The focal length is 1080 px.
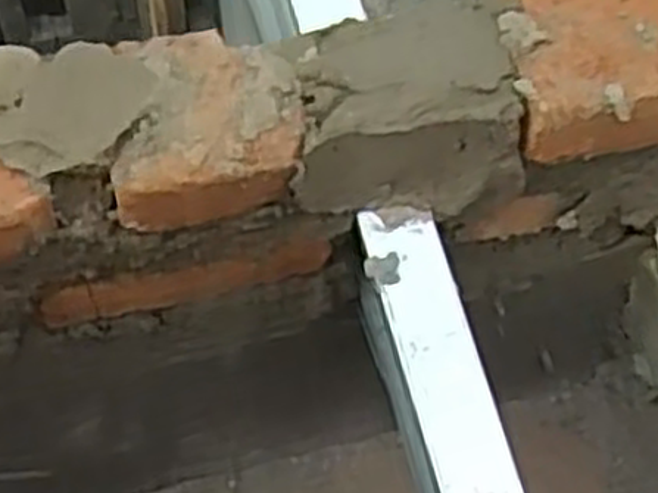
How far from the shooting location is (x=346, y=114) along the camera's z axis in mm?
479

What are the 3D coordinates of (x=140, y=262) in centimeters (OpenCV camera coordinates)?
(-8.6, 0.7, 48.8)

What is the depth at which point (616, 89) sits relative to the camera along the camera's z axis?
480 millimetres

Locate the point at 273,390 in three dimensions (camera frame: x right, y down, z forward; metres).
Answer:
(-0.031, 0.079, 0.596)

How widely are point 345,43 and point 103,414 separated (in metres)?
0.232

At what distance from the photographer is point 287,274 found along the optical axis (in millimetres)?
535

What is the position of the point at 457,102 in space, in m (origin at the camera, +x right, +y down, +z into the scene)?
(0.057, -0.065, 0.484)

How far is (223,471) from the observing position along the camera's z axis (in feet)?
2.158

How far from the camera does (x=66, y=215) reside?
0.463 metres

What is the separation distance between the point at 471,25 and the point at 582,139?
0.073m

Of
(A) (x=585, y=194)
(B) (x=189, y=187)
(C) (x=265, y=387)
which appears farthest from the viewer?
(C) (x=265, y=387)

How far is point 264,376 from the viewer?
579 mm

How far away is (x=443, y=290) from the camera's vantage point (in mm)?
490

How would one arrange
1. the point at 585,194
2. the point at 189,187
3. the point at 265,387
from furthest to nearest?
the point at 265,387 → the point at 585,194 → the point at 189,187

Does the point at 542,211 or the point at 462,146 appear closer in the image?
the point at 462,146

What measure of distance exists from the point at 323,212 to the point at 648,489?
0.291 metres

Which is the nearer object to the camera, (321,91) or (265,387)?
(321,91)

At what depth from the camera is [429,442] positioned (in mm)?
462

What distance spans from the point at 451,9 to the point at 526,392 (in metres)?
0.270

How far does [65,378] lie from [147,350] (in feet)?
0.139

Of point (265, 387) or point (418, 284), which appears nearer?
point (418, 284)

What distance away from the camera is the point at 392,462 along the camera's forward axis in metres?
0.667

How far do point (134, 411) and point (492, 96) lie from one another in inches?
9.89
